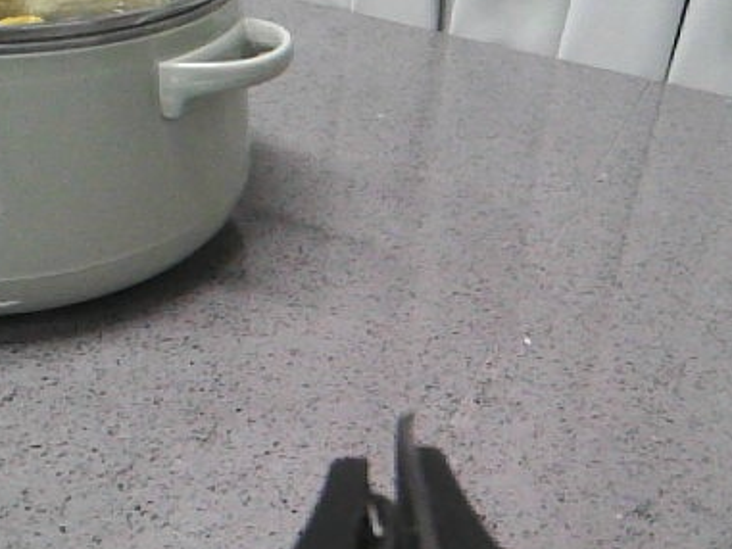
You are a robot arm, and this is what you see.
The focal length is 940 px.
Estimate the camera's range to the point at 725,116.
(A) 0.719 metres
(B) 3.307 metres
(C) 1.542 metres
A
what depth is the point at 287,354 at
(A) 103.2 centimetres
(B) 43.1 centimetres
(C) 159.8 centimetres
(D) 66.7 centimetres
B
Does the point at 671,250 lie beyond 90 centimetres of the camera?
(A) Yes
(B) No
B
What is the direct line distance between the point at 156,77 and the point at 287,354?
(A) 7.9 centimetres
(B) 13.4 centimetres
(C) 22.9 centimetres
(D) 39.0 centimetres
B
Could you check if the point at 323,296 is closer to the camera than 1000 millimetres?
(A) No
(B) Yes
B
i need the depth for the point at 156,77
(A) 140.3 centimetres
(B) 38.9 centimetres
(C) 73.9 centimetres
B
